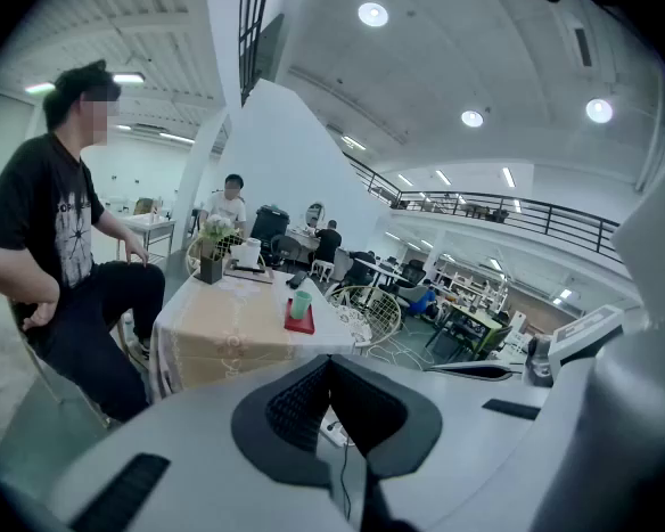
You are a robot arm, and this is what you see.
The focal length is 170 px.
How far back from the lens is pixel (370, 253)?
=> 3.63 metres
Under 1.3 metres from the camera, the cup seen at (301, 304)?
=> yep
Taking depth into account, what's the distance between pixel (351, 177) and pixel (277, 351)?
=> 4.34 metres
